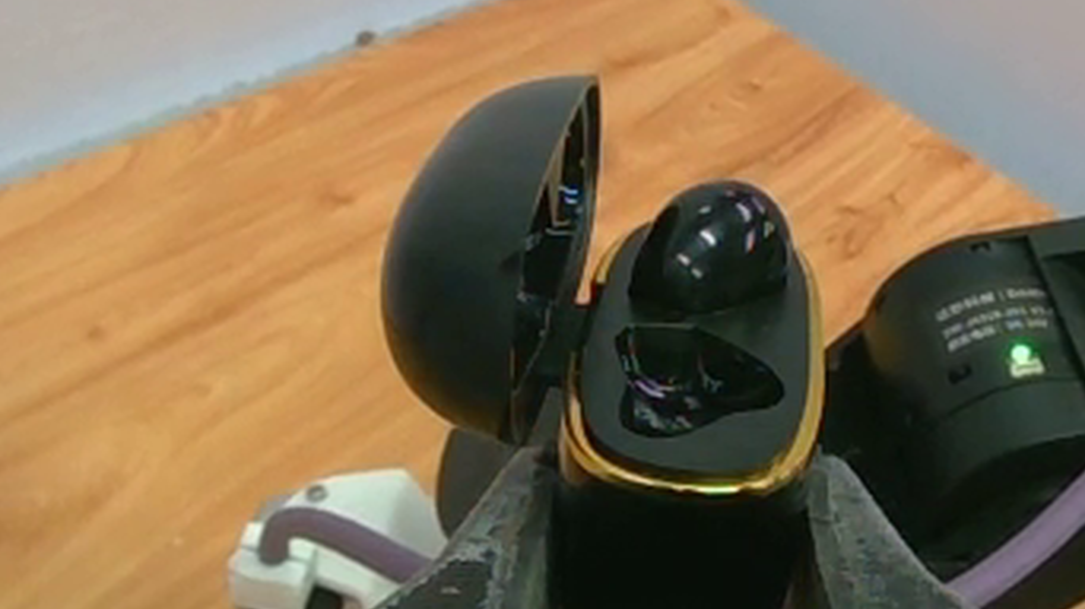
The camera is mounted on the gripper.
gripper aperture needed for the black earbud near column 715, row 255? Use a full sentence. Edge to edge, the black earbud near column 715, row 255 spans 1.4 cm.
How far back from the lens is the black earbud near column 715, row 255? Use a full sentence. From the lens, the black earbud near column 715, row 255 is about 11.7 cm away.
